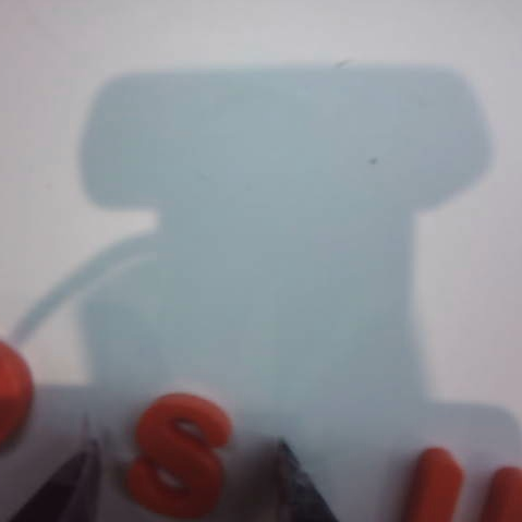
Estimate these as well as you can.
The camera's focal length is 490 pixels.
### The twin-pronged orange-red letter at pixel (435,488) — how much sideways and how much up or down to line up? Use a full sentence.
Depth aside, aligning with the twin-pronged orange-red letter at pixel (435,488) needs a move of 5 centimeters right and 1 centimeter down.

